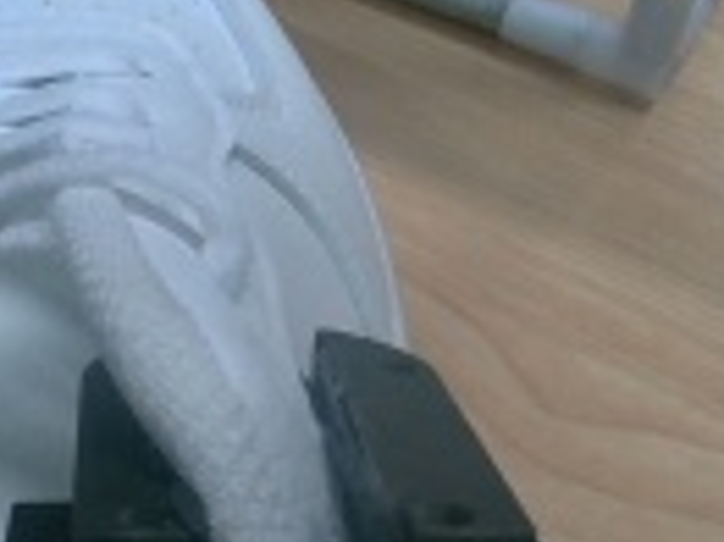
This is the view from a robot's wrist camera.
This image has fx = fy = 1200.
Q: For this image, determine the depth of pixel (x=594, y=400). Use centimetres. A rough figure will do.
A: Its depth is about 22 cm.
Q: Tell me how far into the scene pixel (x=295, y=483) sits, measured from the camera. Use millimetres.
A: The depth is 89 mm.
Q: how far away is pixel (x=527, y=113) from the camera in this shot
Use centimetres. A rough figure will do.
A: I'd estimate 26 cm.
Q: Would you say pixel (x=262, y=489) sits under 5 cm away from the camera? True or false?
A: false
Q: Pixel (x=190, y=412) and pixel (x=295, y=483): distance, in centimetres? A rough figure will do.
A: About 1 cm.
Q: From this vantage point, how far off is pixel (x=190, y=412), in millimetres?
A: Roughly 89 mm.
